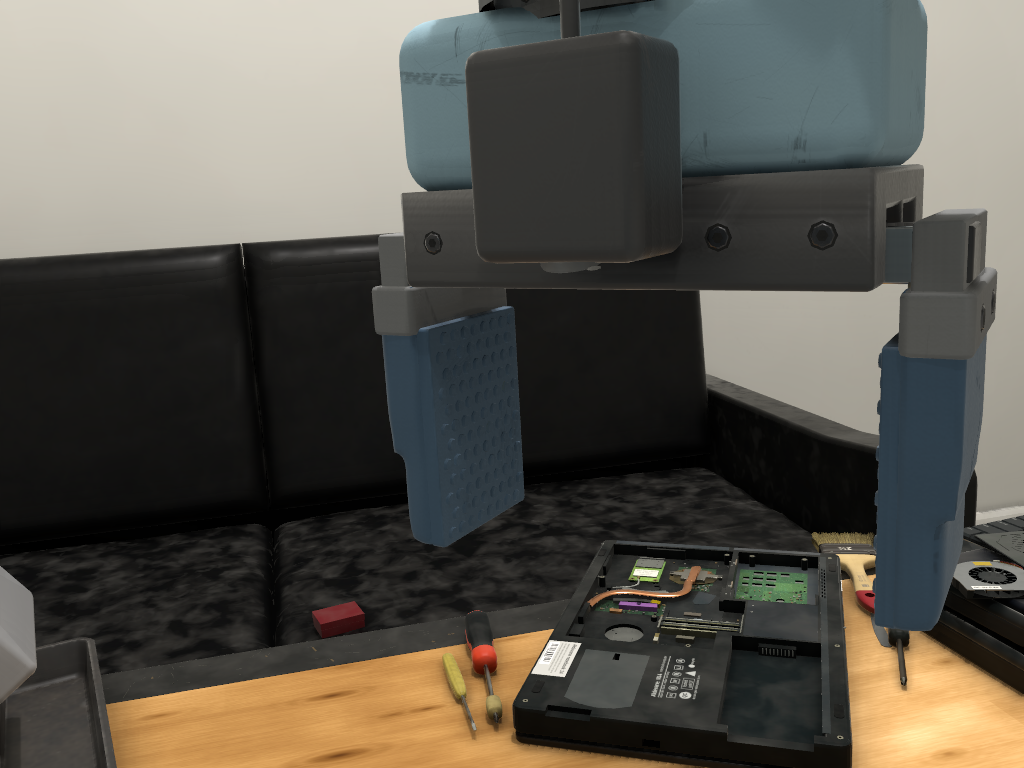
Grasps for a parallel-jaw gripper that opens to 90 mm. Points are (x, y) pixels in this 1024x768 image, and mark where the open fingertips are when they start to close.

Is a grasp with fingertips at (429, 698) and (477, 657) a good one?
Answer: No

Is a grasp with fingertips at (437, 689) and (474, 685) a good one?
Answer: Yes

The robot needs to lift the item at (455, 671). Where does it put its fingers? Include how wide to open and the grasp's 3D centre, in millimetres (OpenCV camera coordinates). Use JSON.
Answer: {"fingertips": [[437, 691], [475, 684]], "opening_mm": 32, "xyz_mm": [-46, 255, 792]}

